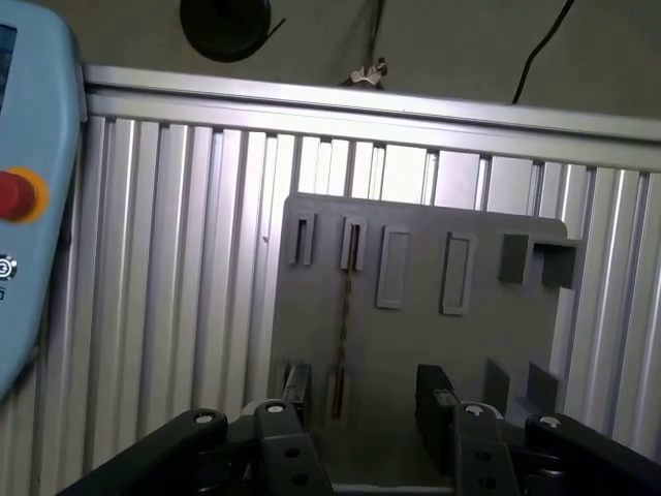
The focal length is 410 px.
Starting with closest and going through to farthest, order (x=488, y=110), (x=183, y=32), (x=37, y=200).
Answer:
(x=37, y=200) → (x=488, y=110) → (x=183, y=32)

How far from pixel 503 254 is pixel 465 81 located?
36.60 inches

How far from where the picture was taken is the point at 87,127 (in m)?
0.294

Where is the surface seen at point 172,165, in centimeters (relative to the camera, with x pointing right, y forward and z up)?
(-11.6, 29.8, 6.3)

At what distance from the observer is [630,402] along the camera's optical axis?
0.308 m

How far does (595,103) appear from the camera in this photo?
42.36 inches

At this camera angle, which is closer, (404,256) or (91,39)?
(404,256)

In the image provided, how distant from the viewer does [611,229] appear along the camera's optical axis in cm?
30.2

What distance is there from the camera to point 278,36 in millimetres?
1068

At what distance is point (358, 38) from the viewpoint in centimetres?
106.4

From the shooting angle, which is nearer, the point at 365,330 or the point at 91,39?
the point at 365,330

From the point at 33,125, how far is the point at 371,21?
1.001m

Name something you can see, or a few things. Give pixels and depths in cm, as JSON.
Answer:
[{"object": "grey fixture plate", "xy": [476, 342], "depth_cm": 29.8}, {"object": "ribbed aluminium table", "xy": [164, 311], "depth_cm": 30.4}, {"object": "light blue teach pendant", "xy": [32, 207], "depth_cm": 26.4}]

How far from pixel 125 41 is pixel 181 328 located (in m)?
1.086

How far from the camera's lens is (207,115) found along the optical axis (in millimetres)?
295

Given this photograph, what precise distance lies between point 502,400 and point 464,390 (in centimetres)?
3.3

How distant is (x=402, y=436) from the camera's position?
0.304 m

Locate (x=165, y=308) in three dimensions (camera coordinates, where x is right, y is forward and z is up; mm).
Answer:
(-123, 304, -42)
